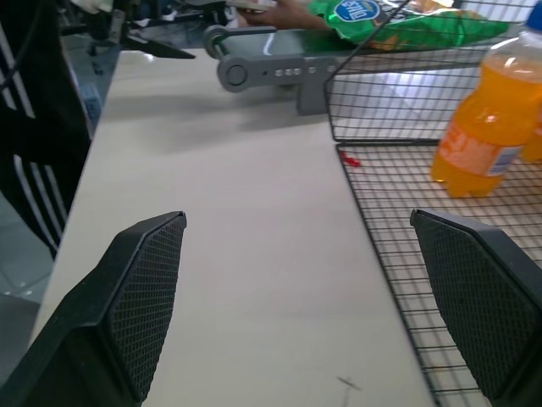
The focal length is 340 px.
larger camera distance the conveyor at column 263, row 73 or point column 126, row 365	The conveyor at column 263, row 73
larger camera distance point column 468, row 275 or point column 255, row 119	Point column 255, row 119
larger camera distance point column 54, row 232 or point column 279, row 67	Point column 54, row 232
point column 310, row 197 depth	30.2 centimetres
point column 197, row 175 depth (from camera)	31.8 centimetres
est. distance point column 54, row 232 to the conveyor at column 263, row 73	69.2 centimetres
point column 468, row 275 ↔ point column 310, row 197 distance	23.0 centimetres
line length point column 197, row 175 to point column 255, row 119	12.2 centimetres
